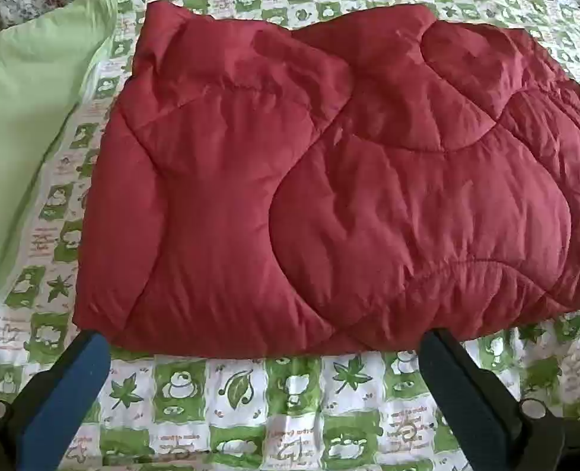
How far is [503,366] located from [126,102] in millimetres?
362

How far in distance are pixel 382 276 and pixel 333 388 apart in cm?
9.6

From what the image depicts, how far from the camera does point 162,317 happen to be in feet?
0.64

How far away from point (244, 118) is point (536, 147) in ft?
0.70

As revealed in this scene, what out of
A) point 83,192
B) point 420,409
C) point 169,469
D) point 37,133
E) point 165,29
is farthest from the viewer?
point 37,133

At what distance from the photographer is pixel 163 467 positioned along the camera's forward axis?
19.5 centimetres

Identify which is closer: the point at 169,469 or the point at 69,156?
the point at 169,469

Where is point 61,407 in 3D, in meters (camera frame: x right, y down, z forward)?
(-0.055, 0.043, 0.069)

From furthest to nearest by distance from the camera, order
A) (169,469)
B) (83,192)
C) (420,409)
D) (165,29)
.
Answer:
1. (83,192)
2. (165,29)
3. (420,409)
4. (169,469)

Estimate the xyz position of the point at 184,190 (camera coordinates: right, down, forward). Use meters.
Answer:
(-0.062, -0.027, 0.210)

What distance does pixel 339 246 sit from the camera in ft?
0.62

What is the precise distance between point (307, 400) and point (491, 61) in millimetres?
304

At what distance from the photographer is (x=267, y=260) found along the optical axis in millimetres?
191

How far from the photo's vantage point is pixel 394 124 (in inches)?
8.83

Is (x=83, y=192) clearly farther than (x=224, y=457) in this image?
Yes

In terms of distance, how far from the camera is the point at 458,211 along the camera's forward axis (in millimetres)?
194

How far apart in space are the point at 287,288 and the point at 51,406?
13.6 cm

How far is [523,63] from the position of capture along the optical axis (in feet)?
0.86

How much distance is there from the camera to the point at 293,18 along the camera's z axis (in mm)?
467

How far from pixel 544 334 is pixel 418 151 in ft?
0.63

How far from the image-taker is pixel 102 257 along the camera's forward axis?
198 mm

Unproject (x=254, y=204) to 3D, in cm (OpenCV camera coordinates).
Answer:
(-2.0, -1.7, 20.2)
